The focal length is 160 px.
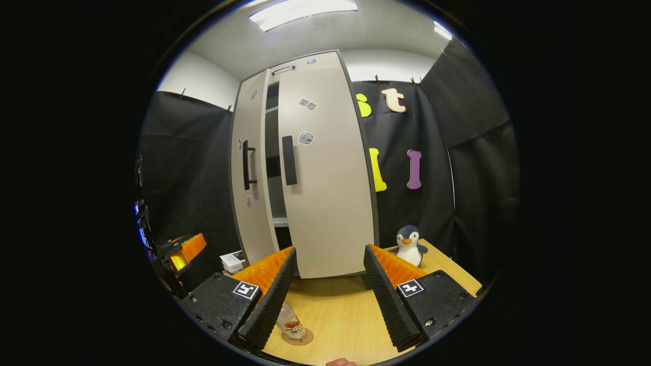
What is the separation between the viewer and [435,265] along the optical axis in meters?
0.45

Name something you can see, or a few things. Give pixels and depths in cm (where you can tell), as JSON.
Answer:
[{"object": "dark slit", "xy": [272, 168]}, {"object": "small clear bottle", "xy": [290, 321]}, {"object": "round coaster", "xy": [303, 336]}, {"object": "toy penguin", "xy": [409, 245], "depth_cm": 49.0}]

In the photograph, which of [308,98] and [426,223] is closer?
[308,98]

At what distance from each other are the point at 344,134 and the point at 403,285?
426 mm

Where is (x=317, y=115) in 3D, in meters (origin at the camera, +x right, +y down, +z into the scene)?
(-0.025, -0.272, 0.400)

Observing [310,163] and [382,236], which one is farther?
[382,236]

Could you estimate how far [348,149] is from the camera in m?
0.41

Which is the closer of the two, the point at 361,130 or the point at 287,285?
the point at 287,285

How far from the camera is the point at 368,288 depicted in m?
0.45

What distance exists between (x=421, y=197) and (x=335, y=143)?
0.85 m

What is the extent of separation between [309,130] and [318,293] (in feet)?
2.09

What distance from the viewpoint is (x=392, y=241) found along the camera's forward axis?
0.99 m

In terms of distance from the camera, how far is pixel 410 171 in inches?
36.29

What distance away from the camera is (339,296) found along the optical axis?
0.43 meters

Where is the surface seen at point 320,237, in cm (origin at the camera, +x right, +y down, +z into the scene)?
(-1.4, 13.2, 41.1)

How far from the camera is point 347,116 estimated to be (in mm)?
402

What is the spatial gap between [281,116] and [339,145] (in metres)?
0.22

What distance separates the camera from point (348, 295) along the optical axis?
434 millimetres
